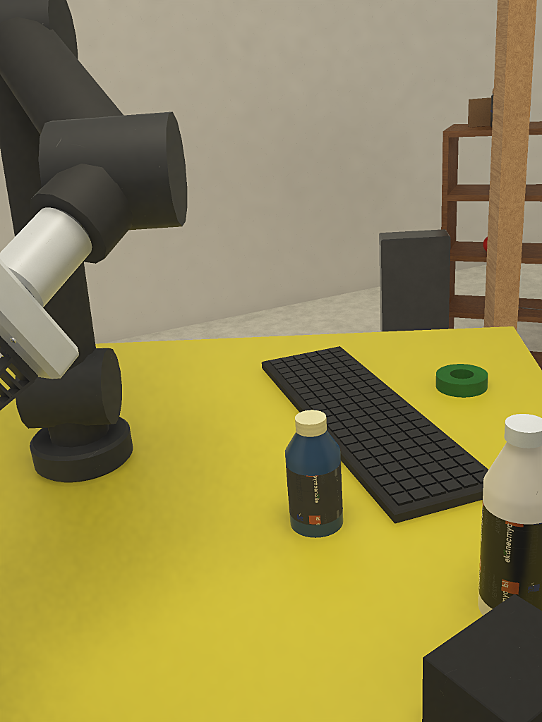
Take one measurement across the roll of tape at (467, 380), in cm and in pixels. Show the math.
Physical span ≈ 6.6 cm
Edge pixels: (436, 380), (487, 380)
Span in the image = 487 - 436 = 51 px
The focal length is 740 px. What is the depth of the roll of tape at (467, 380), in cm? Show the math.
Distance from the camera = focal length × physical span / span in the image = 740 × 6.6 / 51 = 95.8 cm
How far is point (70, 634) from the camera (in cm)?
62.9
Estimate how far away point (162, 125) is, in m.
0.56
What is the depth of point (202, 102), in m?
3.42
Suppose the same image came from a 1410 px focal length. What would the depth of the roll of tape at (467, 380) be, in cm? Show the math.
Distance from the camera = focal length × physical span / span in the image = 1410 × 6.6 / 51 = 182.5 cm
